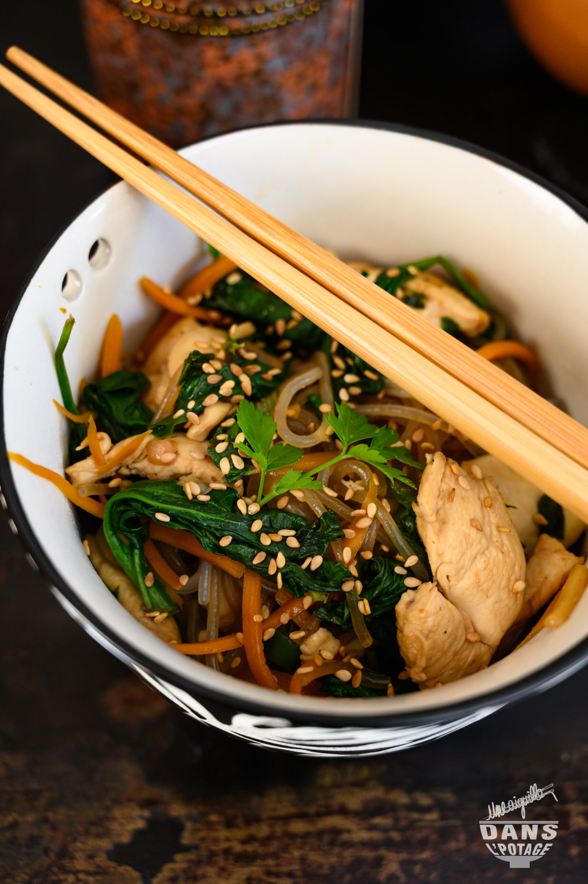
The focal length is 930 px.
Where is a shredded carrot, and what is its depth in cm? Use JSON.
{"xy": [254, 630], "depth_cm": 19.4}
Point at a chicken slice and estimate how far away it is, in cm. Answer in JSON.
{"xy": [463, 570], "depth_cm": 19.3}
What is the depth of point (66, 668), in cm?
23.3
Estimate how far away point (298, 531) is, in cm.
19.7
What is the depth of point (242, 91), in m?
0.250
